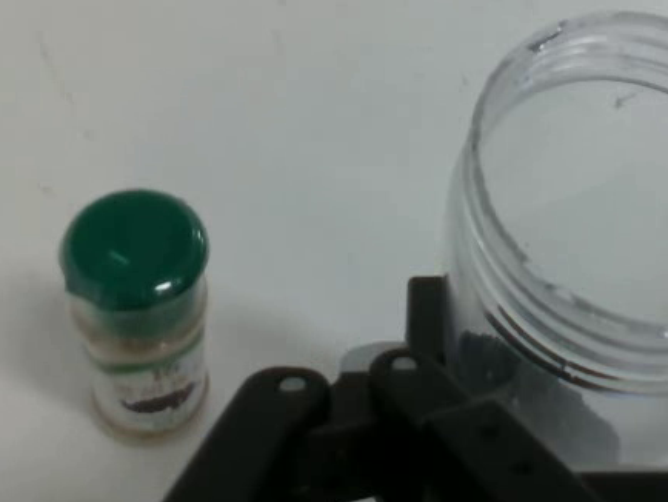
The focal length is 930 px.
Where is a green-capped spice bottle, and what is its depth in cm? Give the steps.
Position in the image: (137, 314)
Edge pixels: (70, 311), (205, 311)
Apparent span = 205 − 70 = 135 px
Actual span ≈ 3.6 cm
Distance from the camera = focal length × actual span / apparent span = 930 × 3.6 / 135 = 24.8 cm
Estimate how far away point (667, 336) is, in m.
0.146
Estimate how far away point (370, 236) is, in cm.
38.1
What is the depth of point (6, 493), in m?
0.305
